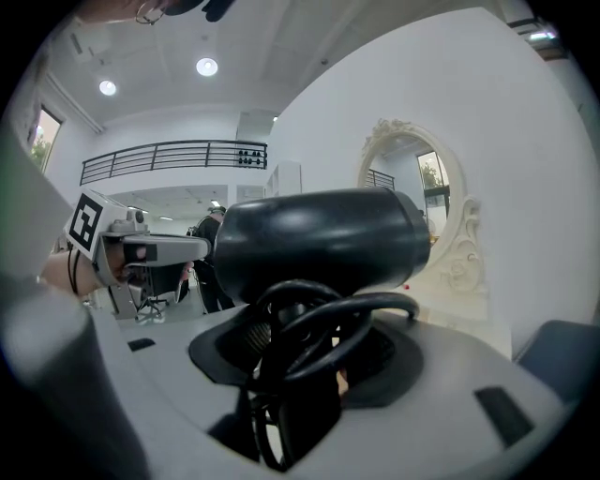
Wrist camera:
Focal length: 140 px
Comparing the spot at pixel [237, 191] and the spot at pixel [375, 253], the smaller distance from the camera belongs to the spot at pixel [375, 253].
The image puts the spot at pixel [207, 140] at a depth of 2.89 m.
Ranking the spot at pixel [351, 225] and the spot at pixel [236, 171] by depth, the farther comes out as the spot at pixel [236, 171].
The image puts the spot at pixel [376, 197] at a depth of 0.08 m.
